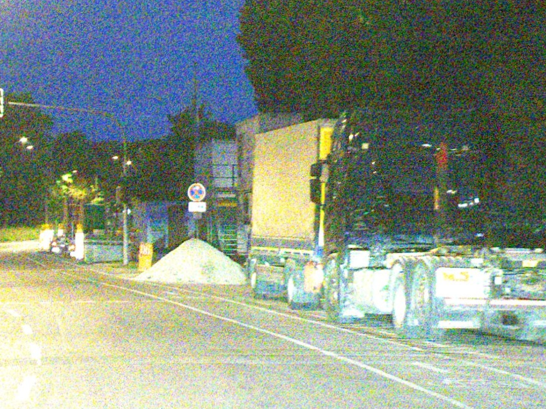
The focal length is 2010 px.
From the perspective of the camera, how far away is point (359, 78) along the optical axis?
214ft

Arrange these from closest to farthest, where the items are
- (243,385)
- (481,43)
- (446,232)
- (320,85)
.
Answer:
1. (243,385)
2. (446,232)
3. (481,43)
4. (320,85)

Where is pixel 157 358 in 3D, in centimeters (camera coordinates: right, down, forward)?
(-147, 196, 2569)

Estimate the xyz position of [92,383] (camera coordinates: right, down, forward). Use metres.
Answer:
(-1.89, 1.87, 21.07)

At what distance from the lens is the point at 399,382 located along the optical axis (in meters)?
21.6

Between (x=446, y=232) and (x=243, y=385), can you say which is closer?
(x=243, y=385)

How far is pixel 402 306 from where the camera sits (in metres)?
31.5

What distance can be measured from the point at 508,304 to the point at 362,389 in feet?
25.5

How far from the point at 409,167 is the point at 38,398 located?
51.7 ft

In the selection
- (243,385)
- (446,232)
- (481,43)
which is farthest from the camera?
(481,43)

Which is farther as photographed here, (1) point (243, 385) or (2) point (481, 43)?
(2) point (481, 43)

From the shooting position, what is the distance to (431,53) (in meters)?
58.4

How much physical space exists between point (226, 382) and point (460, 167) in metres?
12.0

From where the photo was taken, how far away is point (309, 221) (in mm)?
39974

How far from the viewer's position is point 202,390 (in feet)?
66.0

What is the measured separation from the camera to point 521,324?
30157 millimetres

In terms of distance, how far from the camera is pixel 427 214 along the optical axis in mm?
34143

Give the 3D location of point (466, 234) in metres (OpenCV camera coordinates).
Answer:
(3.30, 0.52, 34.24)

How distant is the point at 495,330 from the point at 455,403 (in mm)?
9226

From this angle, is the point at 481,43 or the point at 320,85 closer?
the point at 481,43

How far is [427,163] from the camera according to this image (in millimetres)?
34196

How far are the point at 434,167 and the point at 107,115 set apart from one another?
138 feet

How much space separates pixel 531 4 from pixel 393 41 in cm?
1138
